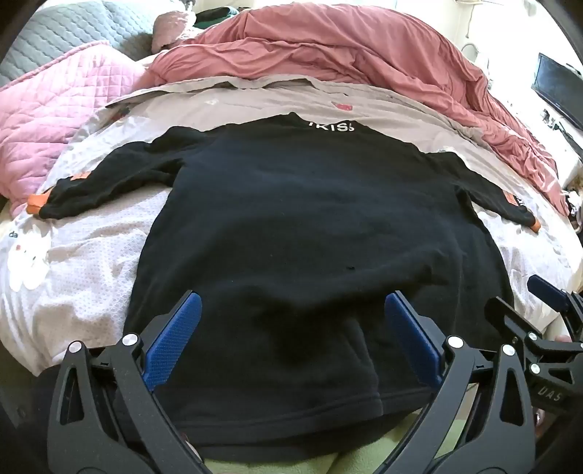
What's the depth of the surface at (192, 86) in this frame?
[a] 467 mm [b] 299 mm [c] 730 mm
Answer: a
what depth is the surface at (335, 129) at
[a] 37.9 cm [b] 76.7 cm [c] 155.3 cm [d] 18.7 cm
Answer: a
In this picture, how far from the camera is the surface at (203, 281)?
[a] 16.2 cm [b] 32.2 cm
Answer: a
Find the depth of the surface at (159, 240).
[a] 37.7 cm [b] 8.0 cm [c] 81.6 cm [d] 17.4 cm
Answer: d
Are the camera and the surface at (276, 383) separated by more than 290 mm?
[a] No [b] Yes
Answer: a
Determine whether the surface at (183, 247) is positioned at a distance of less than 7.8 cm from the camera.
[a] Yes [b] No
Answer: b
